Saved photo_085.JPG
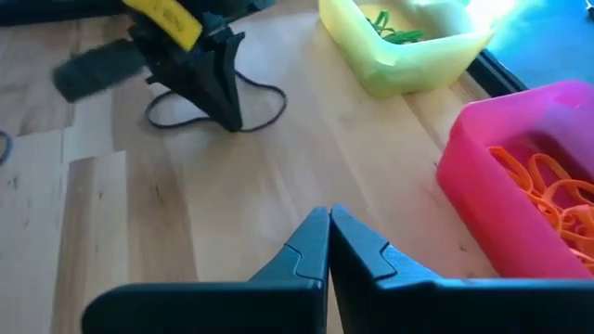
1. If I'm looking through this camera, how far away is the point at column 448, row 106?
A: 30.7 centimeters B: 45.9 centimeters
A: 30.7 centimeters
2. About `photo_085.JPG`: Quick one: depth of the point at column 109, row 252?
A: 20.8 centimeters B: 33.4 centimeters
A: 20.8 centimeters
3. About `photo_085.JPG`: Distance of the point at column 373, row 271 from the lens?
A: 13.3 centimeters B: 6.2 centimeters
B: 6.2 centimeters
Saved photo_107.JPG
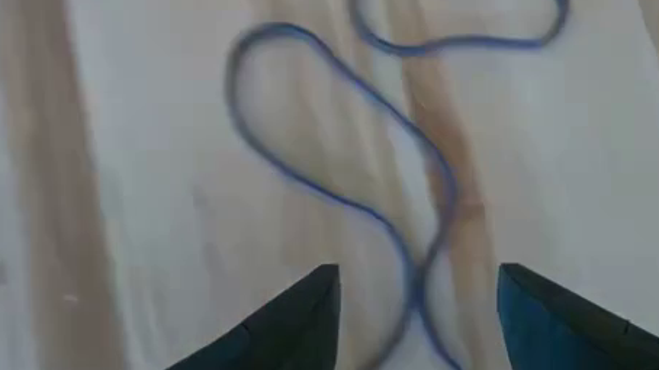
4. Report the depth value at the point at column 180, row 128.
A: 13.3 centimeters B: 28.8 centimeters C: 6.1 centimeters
A: 13.3 centimeters
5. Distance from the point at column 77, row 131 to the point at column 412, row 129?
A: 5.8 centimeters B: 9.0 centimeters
B: 9.0 centimeters
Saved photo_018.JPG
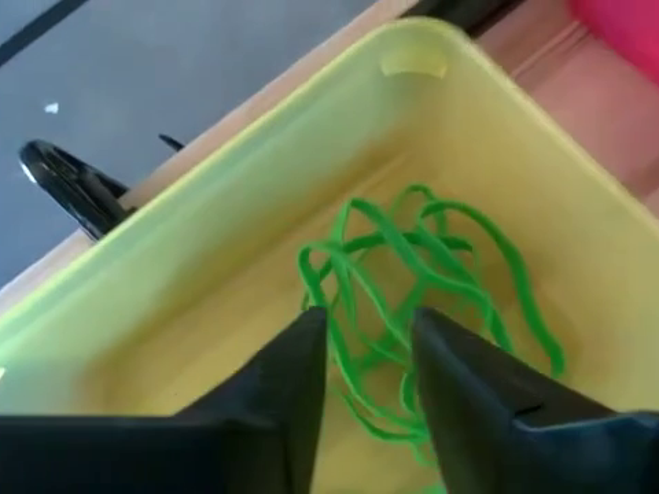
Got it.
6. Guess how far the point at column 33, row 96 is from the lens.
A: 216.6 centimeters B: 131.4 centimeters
B: 131.4 centimeters
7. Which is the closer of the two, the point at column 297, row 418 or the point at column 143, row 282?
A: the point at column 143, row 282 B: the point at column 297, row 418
B: the point at column 297, row 418
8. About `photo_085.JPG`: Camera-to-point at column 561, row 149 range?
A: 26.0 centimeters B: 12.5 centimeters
A: 26.0 centimeters
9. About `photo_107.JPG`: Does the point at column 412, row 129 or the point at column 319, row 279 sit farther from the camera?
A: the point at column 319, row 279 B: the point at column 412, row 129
B: the point at column 412, row 129
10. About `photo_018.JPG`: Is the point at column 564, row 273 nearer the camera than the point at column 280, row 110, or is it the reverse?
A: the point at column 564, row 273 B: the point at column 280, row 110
B: the point at column 280, row 110
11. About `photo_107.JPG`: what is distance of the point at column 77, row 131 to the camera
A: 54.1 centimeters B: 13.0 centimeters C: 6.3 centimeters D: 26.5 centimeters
B: 13.0 centimeters
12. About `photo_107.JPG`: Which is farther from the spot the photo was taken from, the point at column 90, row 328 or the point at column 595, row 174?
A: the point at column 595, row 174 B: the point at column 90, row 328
A: the point at column 595, row 174
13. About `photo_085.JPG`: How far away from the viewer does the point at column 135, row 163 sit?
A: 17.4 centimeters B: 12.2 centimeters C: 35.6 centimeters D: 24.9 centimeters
D: 24.9 centimeters
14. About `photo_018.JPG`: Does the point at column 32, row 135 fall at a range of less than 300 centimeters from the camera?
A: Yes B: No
A: Yes
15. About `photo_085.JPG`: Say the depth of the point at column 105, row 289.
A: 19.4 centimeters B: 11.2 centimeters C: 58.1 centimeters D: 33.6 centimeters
A: 19.4 centimeters
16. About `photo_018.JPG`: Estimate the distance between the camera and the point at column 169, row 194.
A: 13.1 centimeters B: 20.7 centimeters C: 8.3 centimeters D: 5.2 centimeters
A: 13.1 centimeters
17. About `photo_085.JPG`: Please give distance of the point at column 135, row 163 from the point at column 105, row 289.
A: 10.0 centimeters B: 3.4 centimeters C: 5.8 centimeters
A: 10.0 centimeters
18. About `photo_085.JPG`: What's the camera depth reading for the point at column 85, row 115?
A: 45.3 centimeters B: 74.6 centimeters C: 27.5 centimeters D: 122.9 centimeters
C: 27.5 centimeters
